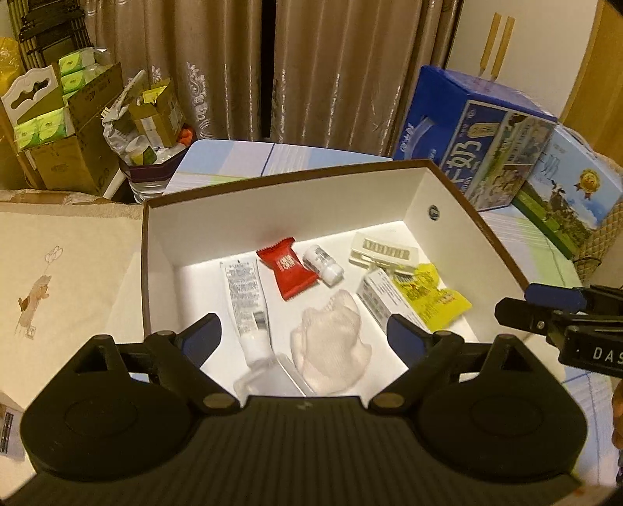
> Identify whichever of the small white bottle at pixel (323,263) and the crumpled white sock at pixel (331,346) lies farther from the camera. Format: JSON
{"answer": "small white bottle"}
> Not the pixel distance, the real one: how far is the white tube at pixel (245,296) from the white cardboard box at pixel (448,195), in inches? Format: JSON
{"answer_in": 10.7}
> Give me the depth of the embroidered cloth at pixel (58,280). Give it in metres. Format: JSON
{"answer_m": 0.585}
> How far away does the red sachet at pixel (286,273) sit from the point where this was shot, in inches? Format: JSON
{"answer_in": 13.0}
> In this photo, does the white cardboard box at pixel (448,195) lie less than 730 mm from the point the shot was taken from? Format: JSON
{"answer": true}
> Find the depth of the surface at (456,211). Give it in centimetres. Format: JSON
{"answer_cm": 31.9}
